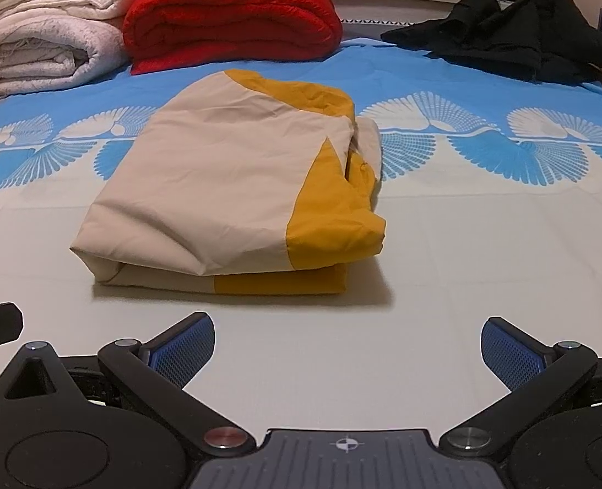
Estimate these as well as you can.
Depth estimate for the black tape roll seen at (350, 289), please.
Black tape roll not found.
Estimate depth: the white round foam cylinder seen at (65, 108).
Not in view.
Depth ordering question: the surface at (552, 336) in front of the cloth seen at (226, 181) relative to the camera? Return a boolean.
True
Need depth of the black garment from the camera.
Approximately 92.8 cm.
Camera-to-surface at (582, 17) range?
Approximately 81.2 cm.
